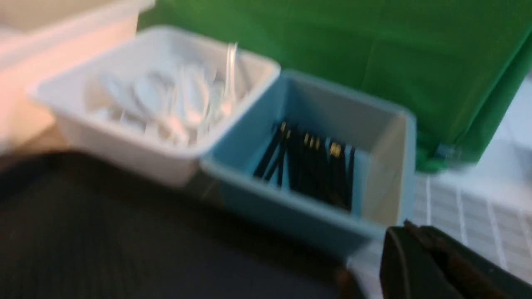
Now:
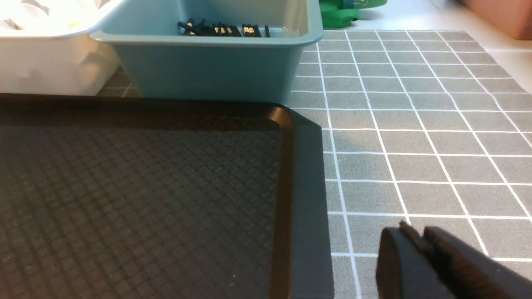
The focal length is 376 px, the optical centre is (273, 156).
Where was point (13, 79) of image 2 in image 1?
[120, 158]
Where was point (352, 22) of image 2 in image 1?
[437, 169]
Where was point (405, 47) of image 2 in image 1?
[482, 224]
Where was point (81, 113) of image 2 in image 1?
[165, 208]
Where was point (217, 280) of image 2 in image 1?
out of view
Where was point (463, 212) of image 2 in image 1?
out of view
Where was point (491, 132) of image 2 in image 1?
out of view
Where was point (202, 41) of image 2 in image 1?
[295, 207]
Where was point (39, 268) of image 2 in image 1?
out of view
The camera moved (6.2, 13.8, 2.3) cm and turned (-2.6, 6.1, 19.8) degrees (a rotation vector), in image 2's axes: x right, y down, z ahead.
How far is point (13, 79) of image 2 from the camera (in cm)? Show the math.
Same point in image 1: (120, 158)
Lens distortion: small
With the camera's turn undone = (120, 158) rotated by (2.6, -6.1, -19.8) degrees = (80, 202)
Shift in y = 202 - 79 = 123 px
Pixels from centre = 202 - 156 = 46 px
Depth = (focal length * move down - pixels from centre * move ahead) / shift = (376 * 13.8 - 46 * 2.3) / 123 = (5188.8 - 105.8) / 123 = 5083 / 123 = 41.3 cm
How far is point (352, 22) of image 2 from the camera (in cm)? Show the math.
Same point in image 1: (437, 169)
Lens distortion: small
With the camera's turn undone = (437, 169) rotated by (2.6, -6.1, -19.8) degrees = (385, 104)
Shift in y = 104 - 22 = 82 px
Pixels from centre = 104 - 156 = -52 px
Depth = (focal length * move down - pixels from centre * move ahead) / shift = (376 * 13.8 - (-52) * 2.3) / 82 = (5188.8 - (-119.6)) / 82 = 5308.4 / 82 = 64.7 cm
